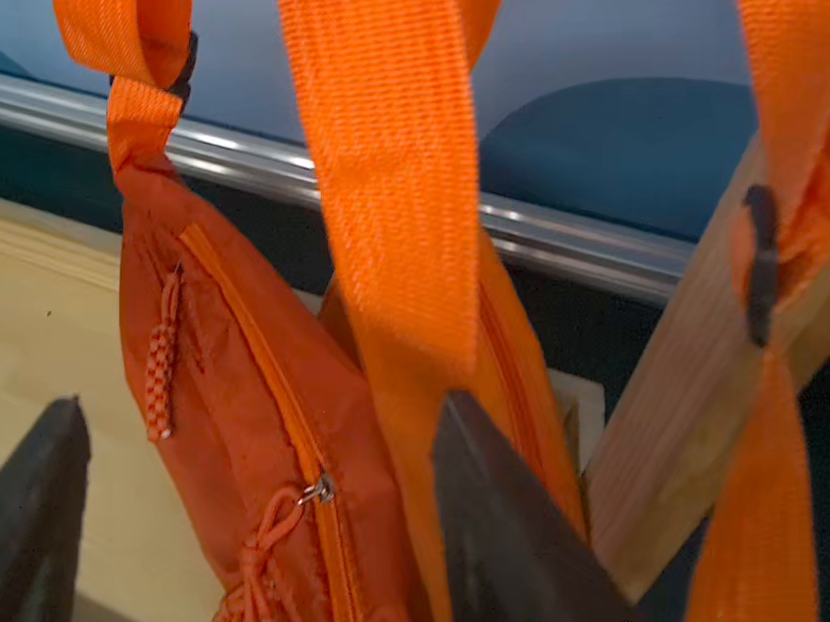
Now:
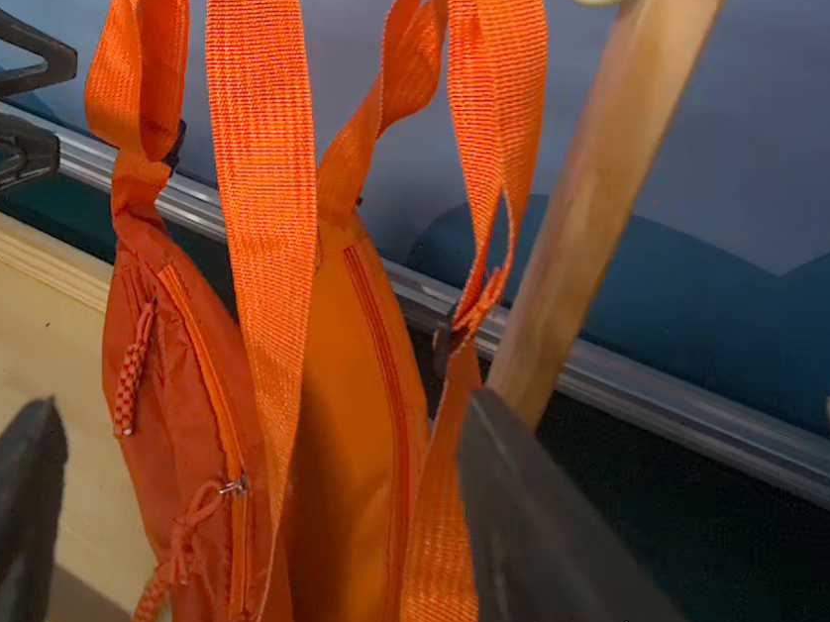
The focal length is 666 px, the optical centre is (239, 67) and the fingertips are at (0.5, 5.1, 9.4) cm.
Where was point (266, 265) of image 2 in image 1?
[385, 197]
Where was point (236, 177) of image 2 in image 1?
[320, 63]
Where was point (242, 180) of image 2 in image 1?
[331, 67]
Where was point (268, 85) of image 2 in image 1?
out of view
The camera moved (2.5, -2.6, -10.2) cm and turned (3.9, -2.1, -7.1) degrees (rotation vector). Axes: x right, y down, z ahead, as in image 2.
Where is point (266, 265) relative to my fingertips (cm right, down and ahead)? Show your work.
Same point in image 1: (385, 197)
Lens distortion: small
Without the rotation = (385, 197) rotated by (-3.9, 2.1, 7.1) degrees = (393, 265)
Disparity in x = 393 - 266 = 127 px
Pixels from centre = 393 - 239 = 154 px
Depth = (focal length * move right - pixels from centre * move ahead) / disparity = (666 * 2.5 - 154 * (-10.2)) / 127 = (1665 - (-1570.8)) / 127 = 3235.8 / 127 = 25.5 cm
Right of the camera ≈ 1.0 cm
Down from the camera ≈ 7.0 cm
From the fingertips = (right, down, depth) - fingertips = (1.0, 7.0, 25.5) - (0.5, 5.1, 9.4) = (0.5, 1.9, 16.1) cm
If I closed now, would that point be between the fingertips? no
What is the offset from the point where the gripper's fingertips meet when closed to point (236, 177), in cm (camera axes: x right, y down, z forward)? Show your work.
Same point in image 1: (320, 63)
Lens distortion: small
Without the rotation = (320, 63) rotated by (-3.9, 2.1, 7.1) degrees = (342, 120)
Disparity in x = 342 - 236 = 106 px
Pixels from centre = 342 - 239 = 103 px
Depth = (focal length * move right - pixels from centre * move ahead) / disparity = (666 * 2.5 - 103 * (-10.2)) / 106 = (1665 - (-1050.6)) / 106 = 2715.6 / 106 = 25.6 cm
Right of the camera ≈ -0.1 cm
Down from the camera ≈ 3.9 cm
From the fingertips = (right, down, depth) - fingertips = (-0.1, 3.9, 25.6) - (0.5, 5.1, 9.4) = (-0.6, -1.2, 16.2) cm
If I closed now, would that point be between the fingertips? no
